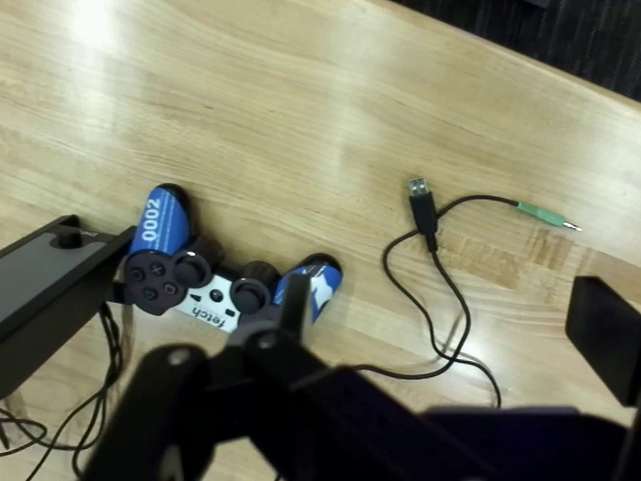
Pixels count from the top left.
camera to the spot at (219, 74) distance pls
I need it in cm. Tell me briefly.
Measured from the camera, the spot at (219, 74) is 35.6 cm away.
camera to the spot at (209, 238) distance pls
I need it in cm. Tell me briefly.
Measured from the camera, the spot at (209, 238) is 39.1 cm away.
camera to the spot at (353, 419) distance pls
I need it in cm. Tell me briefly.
Measured from the camera, the spot at (353, 419) is 8.3 cm away.
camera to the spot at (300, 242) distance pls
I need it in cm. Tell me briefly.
Measured from the camera, the spot at (300, 242) is 38.1 cm away.
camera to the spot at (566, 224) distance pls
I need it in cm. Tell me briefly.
Measured from the camera, the spot at (566, 224) is 34.3 cm away.
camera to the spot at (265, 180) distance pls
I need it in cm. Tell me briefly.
Measured from the camera, the spot at (265, 180) is 37.2 cm away.
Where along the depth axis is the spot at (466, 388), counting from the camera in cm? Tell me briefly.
The camera sees the spot at (466, 388) at a depth of 39.4 cm.
